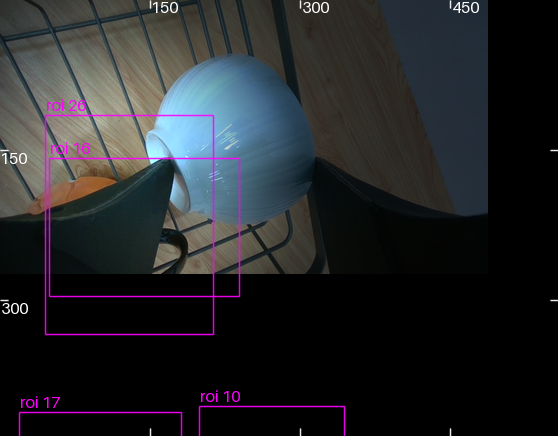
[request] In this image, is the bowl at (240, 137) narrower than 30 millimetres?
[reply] Nope
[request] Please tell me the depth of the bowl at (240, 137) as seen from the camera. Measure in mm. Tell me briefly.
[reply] Somewhere near 120 millimetres.
